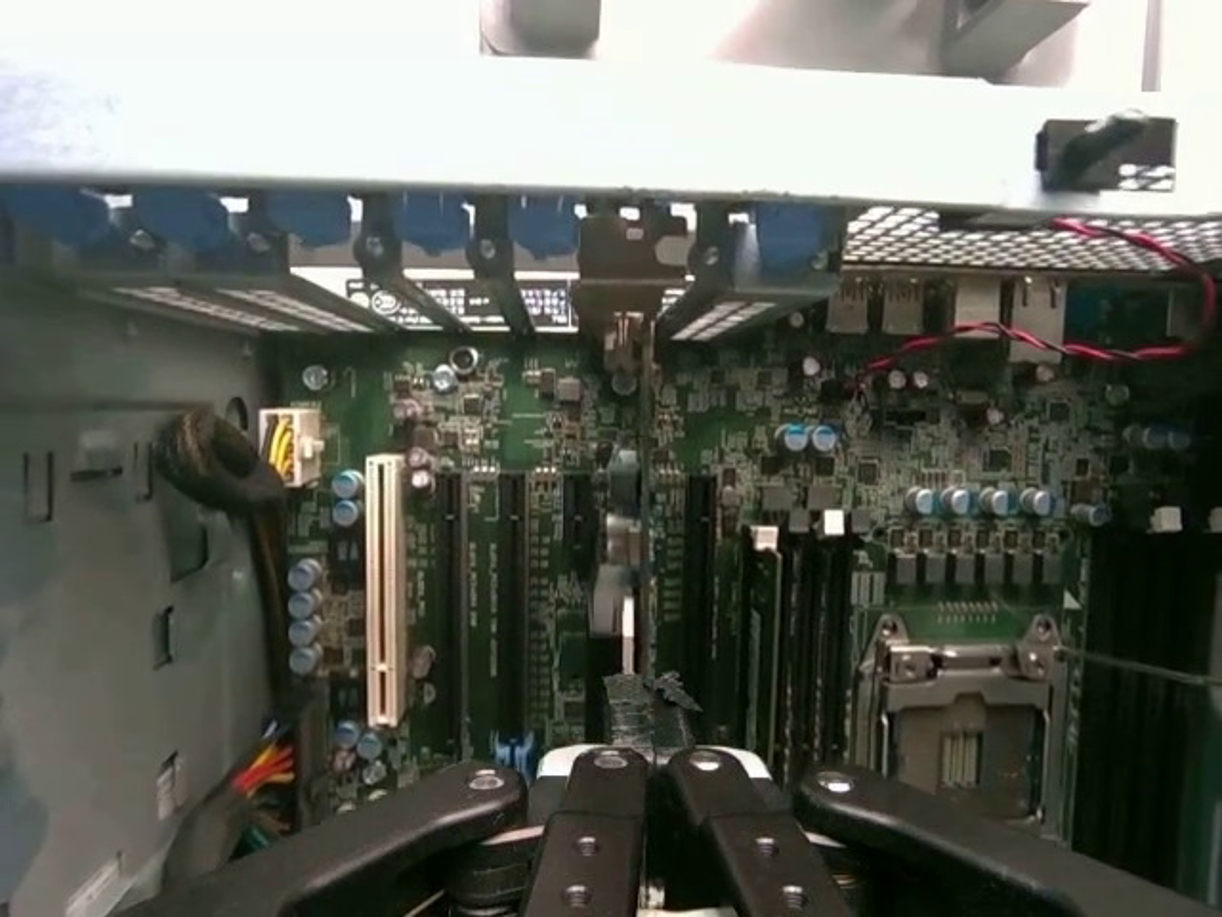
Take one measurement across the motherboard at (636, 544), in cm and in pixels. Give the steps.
Real span ≈ 27.2 cm
Edge pixels: (291, 532), (1086, 560)
Apparent span = √((1086 - 291)² + (560 - 532)²) = 795 px
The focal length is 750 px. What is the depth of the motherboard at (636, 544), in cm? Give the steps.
Depth = focal length × real span / apparent span = 750 × 27.2 / 795 = 25.7 cm
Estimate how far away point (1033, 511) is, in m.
0.252
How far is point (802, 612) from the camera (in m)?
0.253
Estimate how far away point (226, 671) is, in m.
0.221
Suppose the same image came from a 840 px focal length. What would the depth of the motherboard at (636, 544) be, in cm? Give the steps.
Depth = focal length × real span / apparent span = 840 × 27.2 / 795 = 28.7 cm
